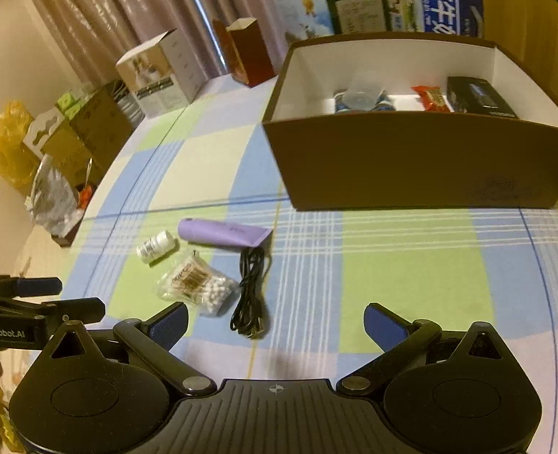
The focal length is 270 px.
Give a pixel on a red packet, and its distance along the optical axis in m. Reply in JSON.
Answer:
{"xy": [430, 97], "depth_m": 0.330}

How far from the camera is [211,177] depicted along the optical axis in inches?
15.38

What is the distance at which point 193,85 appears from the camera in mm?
590

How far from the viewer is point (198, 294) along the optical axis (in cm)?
25.0

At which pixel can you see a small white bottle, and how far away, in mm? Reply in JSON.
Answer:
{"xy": [155, 246], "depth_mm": 312}

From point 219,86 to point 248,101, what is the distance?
0.167m

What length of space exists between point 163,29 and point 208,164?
133.7 centimetres

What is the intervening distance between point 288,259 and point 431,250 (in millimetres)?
147

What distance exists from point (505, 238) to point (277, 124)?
0.261 meters

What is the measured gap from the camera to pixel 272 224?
310mm

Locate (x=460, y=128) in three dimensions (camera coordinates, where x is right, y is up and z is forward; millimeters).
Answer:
(148, 82, 175)

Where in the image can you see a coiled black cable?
(251, 293)

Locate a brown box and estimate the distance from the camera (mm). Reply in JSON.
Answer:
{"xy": [404, 162], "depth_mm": 220}

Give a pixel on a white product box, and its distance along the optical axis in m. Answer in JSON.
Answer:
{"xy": [161, 80], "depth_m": 0.519}

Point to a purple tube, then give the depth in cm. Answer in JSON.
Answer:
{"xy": [222, 232], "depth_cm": 29.5}

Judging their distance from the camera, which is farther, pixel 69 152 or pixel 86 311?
pixel 69 152

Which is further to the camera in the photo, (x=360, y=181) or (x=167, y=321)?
(x=360, y=181)

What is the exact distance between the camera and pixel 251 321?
235 millimetres

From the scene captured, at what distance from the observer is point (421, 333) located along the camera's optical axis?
7.6cm

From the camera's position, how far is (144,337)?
74 mm

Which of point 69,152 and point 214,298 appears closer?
point 214,298

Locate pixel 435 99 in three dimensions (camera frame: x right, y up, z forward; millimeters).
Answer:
(234, 193, 325)

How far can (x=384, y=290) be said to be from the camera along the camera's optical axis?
0.229m
